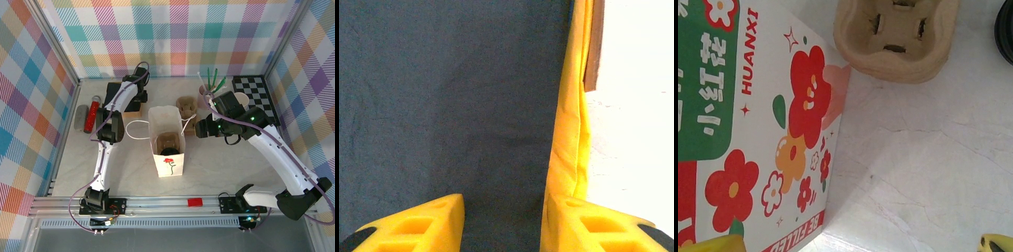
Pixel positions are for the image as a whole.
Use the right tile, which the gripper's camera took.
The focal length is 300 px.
Find how much the pulp cup carrier at 898,19 is above or below the end effector axis, per the wrist camera. Measure in mm. Tell me briefly. Answer: Target offset 47 mm up.
Looking down the gripper's axis, how far ahead of the tips is the pulp cup carrier at 898,19 (mm)? Tell me briefly. Answer: Around 255 mm forward.
